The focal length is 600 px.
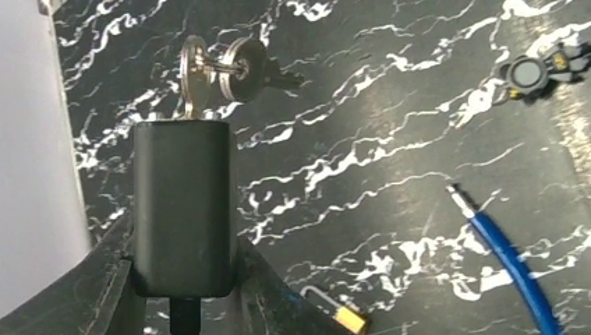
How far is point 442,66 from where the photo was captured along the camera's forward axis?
526 millimetres

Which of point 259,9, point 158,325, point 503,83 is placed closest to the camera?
point 503,83

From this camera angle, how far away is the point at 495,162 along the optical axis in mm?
498

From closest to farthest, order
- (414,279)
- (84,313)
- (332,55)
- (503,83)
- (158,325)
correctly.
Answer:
(84,313) < (503,83) < (414,279) < (332,55) < (158,325)

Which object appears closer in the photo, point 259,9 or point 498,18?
point 498,18

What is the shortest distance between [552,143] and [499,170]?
4.2 cm

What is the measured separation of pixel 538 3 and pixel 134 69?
48.3 cm

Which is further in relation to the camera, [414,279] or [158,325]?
[158,325]

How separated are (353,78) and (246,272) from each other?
0.478 metres

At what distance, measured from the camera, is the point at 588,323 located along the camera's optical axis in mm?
458

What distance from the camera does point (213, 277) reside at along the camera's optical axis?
0.101 m

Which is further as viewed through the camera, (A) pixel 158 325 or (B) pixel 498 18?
(A) pixel 158 325

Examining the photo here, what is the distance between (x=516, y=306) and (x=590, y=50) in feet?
0.631

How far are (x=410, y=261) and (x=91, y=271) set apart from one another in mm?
453

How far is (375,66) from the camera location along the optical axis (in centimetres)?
56.2

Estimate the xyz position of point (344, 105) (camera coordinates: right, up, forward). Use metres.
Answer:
(0.044, 0.058, 0.579)

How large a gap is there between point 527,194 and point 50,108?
675mm

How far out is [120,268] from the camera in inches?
4.20

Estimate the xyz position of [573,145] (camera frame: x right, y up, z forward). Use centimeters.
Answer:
(19.5, 1.5, 46.7)

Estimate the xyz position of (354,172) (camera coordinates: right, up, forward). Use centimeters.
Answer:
(5.2, -0.5, 57.2)

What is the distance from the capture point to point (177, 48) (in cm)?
72.0

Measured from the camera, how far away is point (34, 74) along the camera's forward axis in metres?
0.866

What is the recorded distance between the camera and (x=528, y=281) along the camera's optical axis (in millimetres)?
477
